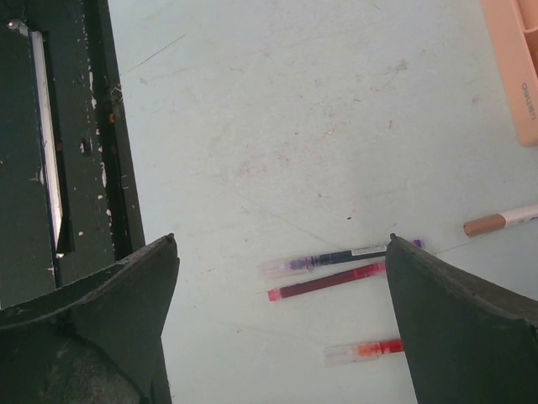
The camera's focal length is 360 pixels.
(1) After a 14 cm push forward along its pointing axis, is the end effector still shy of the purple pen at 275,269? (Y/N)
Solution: N
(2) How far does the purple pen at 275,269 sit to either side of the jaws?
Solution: left 0.6 cm
